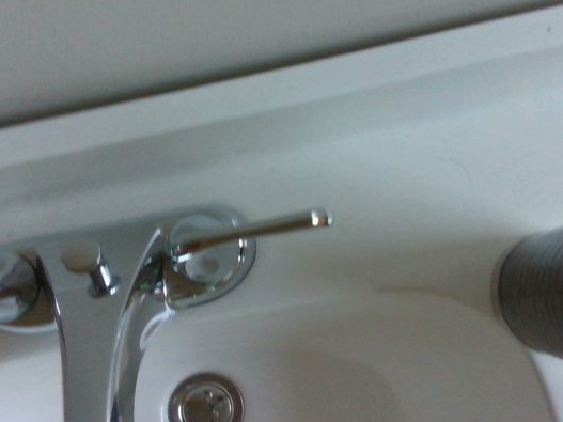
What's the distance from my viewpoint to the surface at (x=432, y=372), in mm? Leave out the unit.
311
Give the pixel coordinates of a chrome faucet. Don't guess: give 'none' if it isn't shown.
(x=96, y=312)
